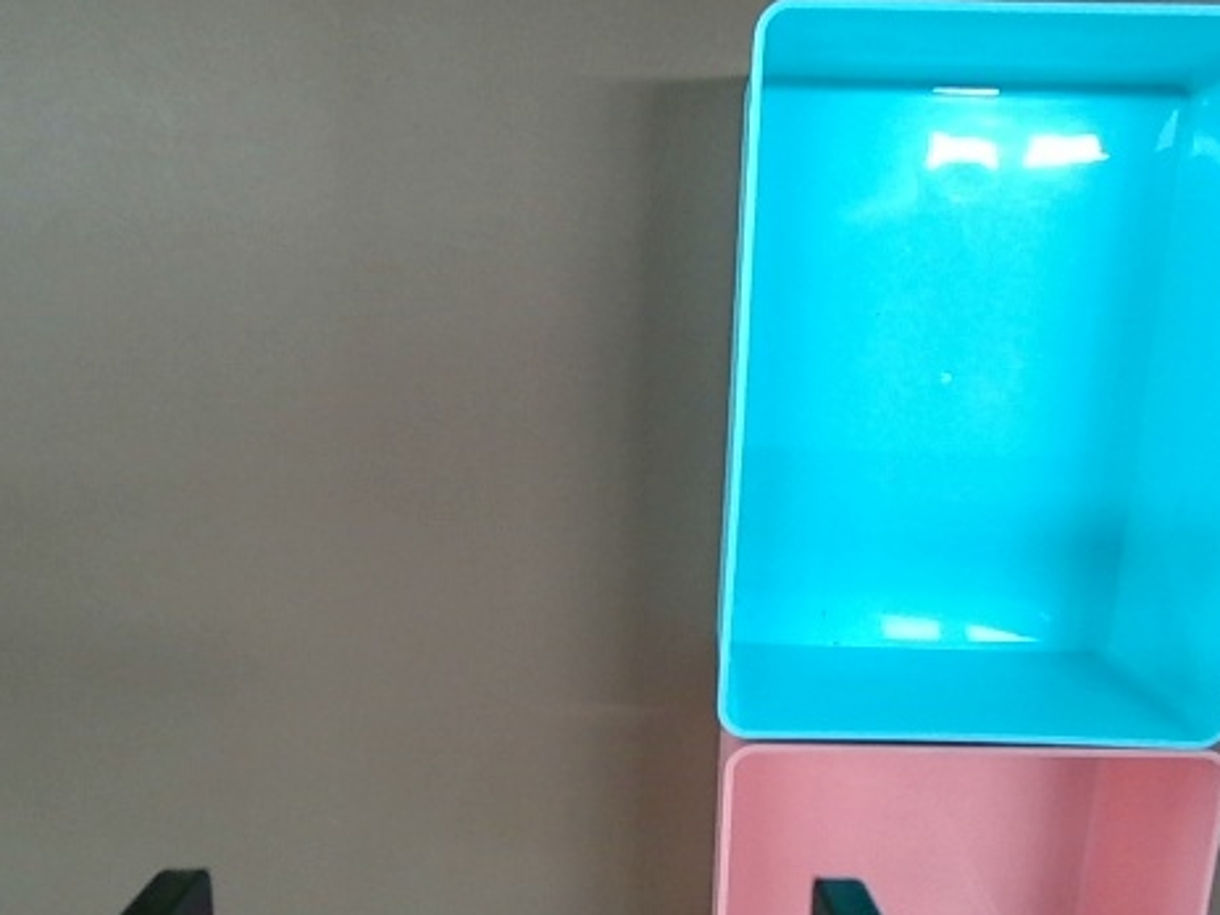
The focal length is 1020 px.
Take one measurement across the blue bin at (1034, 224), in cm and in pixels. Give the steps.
True size ≈ 32.2 cm
Edge pixels: (1016, 741), (1055, 3)
Size in the image = √((1055 − 1016)² + (741 − 3)²) = 739 px
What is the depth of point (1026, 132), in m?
0.508
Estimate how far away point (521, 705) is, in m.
0.585
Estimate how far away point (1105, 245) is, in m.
0.519
